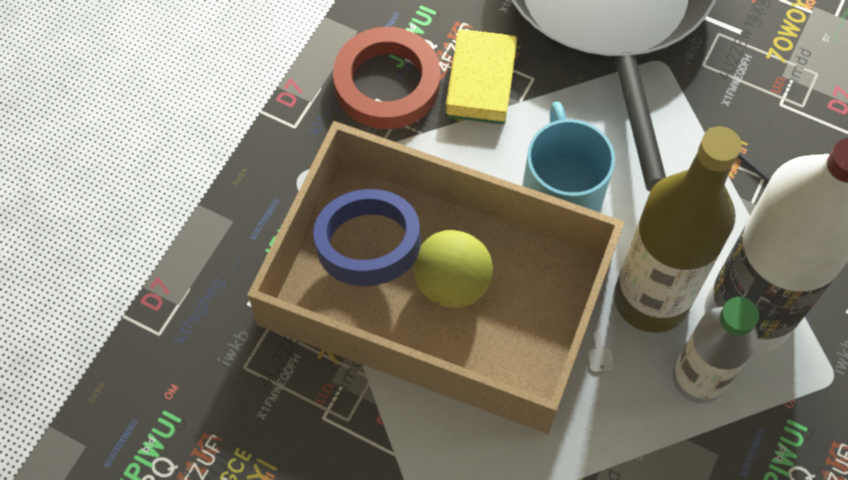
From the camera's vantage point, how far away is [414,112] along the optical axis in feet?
4.092

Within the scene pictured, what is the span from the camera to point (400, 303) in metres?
1.172

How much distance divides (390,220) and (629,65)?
0.297 meters

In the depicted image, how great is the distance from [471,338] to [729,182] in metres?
0.321

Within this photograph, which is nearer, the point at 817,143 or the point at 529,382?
the point at 529,382

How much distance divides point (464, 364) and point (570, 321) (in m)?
0.113

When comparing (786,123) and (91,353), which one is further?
(91,353)

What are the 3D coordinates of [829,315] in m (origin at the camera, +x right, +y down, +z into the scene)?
(0.398, 0.074, 1.172)

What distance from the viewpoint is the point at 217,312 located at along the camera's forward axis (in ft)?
3.842

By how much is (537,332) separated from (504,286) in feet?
0.188

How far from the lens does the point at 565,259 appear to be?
1.193 metres

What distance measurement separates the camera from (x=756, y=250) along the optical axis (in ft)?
3.295

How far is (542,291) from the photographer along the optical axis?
1.178 meters

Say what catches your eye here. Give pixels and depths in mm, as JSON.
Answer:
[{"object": "bottle", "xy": [679, 237], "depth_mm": 988}, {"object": "mug", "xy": [570, 161], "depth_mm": 1240}]

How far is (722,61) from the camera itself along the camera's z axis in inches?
51.16

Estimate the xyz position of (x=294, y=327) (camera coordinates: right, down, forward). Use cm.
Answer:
(-12.2, 8.3, 112.8)

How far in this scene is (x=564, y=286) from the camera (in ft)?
3.872
